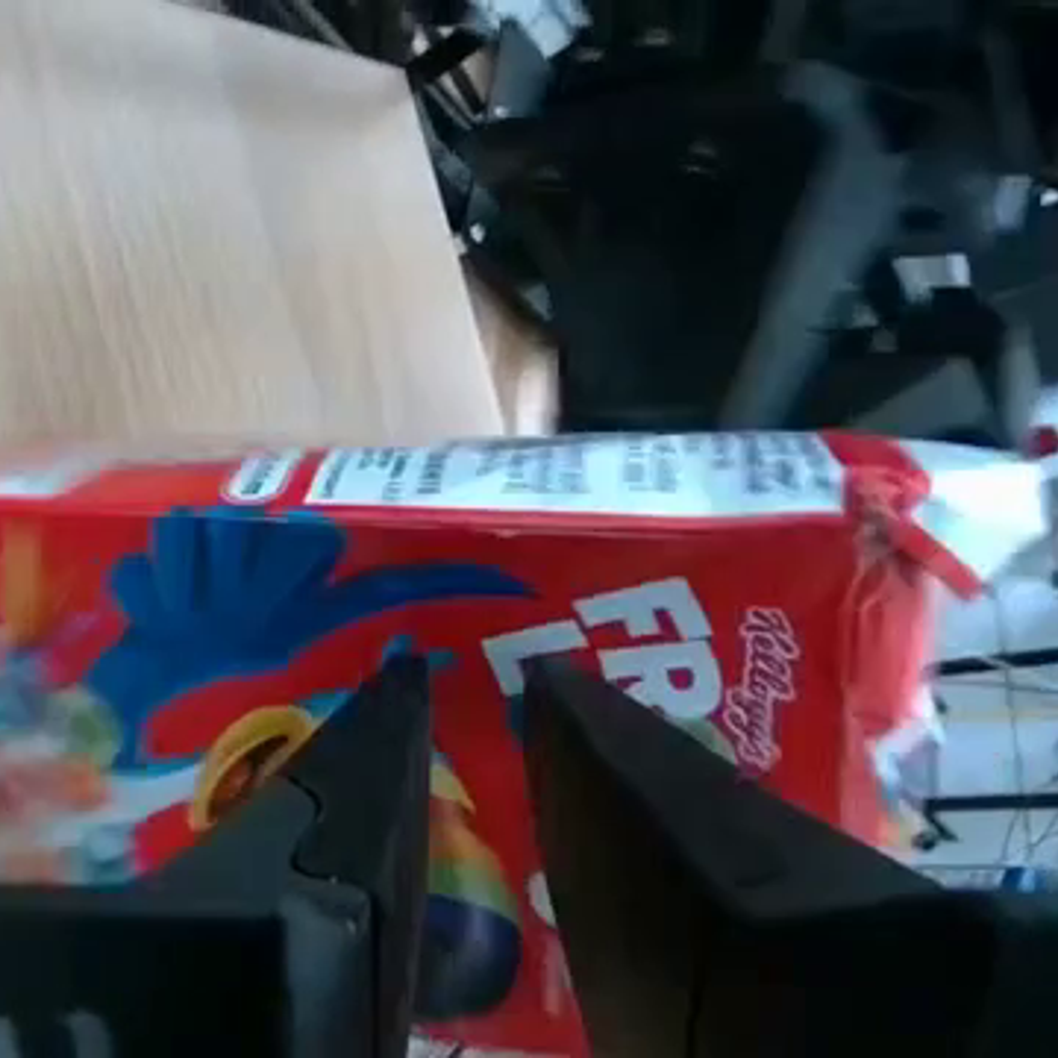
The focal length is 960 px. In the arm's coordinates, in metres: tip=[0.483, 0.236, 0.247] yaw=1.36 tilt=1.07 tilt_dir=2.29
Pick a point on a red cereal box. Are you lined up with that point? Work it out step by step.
Red cereal box: pixel (130, 612)
Spot straight below the gripper: (476, 702)
Offset right in the image ≈ -0.025 m
Offset up in the image ≈ 0.013 m
Image right, in the arm's axes = (cos(yaw), sin(yaw)) = (cos(1.36), sin(1.36)) = (0.209, 0.978)
Image up, in the arm's axes = (-sin(yaw), cos(yaw)) = (-0.978, 0.209)
Move = offset right * image right + offset up * image up = -0.025 * (0.209, 0.978) + 0.013 * (-0.978, 0.209) = (-0.018, -0.022) m
New position = tip + move = (0.483, 0.236) + (-0.018, -0.022) = (0.465, 0.214) m
Distance to move = sqrt((-0.018)^2 + (-0.022)^2) = 0.028 m
Lined up (within 0.02 m)? 0.028 >= 0.02, so no
